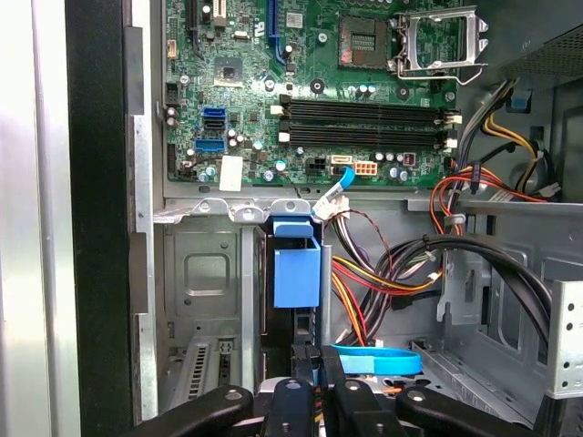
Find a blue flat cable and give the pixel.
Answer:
(373, 360)

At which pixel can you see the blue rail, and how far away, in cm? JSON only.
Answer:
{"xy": [296, 264], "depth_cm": 15.8}

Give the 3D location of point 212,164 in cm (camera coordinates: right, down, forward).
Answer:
(-6.2, -4.7, 28.4)

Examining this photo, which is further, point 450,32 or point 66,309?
point 450,32

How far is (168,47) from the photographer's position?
270 mm

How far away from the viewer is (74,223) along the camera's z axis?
12.8cm

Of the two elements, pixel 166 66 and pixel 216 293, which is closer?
pixel 166 66

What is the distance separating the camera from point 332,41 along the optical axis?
29.3 cm

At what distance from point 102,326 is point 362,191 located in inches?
9.31

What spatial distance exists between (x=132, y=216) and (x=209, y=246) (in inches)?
6.70

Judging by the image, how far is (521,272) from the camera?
0.230 metres

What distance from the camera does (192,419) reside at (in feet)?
0.297

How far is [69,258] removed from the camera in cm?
12.9

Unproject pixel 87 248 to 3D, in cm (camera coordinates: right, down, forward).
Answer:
(-7.4, 0.9, 13.0)

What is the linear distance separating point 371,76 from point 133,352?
0.884 feet

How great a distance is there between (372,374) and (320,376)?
4.0cm

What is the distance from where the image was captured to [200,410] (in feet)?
0.310

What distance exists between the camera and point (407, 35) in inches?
11.74

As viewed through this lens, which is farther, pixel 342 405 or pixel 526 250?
pixel 526 250
